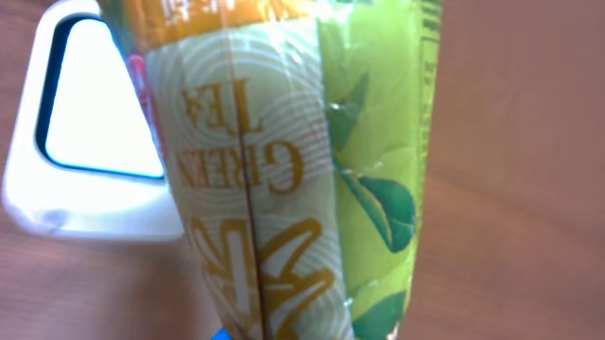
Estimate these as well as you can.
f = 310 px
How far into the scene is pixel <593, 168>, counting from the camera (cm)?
36.6 centimeters

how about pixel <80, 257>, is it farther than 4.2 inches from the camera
yes

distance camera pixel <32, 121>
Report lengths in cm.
15.3 centimeters

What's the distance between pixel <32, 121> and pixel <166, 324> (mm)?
144 millimeters

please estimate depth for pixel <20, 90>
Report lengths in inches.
8.6 inches

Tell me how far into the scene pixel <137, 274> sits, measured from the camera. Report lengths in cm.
20.6 centimeters

